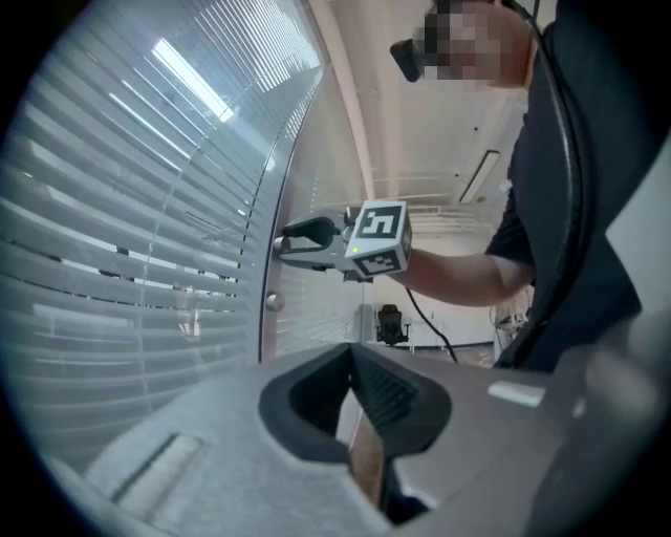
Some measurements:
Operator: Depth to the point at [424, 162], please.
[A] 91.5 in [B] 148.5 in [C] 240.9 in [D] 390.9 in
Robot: A
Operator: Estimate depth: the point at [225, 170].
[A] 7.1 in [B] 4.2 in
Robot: A
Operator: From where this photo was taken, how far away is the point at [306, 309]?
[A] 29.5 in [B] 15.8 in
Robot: B
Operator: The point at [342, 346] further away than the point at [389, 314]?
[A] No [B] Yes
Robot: A
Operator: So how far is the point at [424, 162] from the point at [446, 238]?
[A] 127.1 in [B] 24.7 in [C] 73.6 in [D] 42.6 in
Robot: C
